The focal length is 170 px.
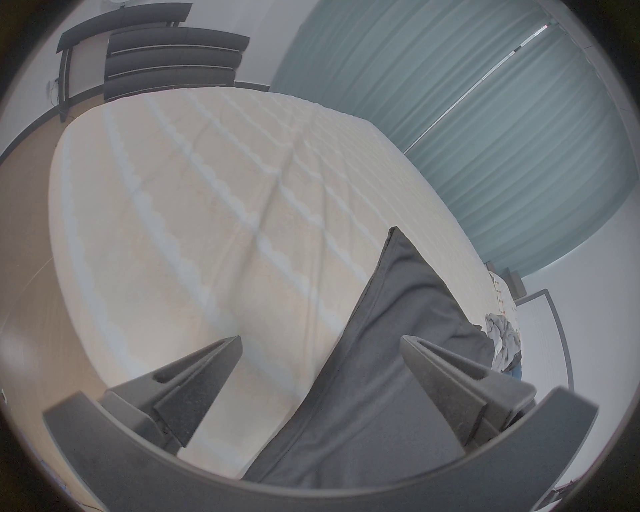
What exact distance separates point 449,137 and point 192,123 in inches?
63.67

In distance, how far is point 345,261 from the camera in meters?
0.22

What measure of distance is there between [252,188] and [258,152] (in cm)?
8.5

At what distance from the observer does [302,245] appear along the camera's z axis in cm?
19.2

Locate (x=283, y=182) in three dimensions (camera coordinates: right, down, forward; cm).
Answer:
(-4.9, -10.1, 22.2)

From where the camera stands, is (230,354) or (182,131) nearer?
(230,354)

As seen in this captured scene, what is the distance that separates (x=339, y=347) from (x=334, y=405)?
0.05 meters

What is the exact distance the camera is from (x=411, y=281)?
0.27 metres

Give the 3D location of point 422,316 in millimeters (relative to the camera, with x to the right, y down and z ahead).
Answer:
(168, 98, 247)

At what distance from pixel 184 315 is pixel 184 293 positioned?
17mm

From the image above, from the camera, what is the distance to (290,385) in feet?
0.40

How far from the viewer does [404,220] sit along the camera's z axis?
38.8cm

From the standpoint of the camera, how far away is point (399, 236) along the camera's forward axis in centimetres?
30.9

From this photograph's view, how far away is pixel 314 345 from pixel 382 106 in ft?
5.64

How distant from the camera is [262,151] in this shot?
0.763 feet

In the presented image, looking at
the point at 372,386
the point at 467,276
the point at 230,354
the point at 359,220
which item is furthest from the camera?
the point at 467,276

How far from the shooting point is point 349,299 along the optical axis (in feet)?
0.64

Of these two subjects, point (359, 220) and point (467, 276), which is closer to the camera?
point (359, 220)

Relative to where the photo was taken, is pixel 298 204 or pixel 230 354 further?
pixel 298 204

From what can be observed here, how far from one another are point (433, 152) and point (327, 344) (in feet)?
5.29

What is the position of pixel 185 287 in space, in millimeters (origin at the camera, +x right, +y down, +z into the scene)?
(-104, 24, 113)

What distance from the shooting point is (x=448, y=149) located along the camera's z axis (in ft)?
3.38

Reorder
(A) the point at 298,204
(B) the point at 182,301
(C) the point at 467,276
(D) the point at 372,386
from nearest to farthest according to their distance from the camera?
(B) the point at 182,301, (D) the point at 372,386, (A) the point at 298,204, (C) the point at 467,276
